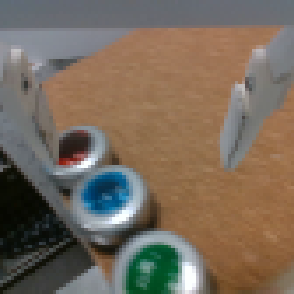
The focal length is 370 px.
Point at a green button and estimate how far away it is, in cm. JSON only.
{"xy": [155, 267], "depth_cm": 24.3}
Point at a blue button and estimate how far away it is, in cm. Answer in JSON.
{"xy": [106, 194], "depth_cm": 29.8}
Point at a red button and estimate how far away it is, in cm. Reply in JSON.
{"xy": [71, 155], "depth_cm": 34.3}
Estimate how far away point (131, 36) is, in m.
0.55
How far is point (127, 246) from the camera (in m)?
0.27
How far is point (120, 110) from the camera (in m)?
0.44
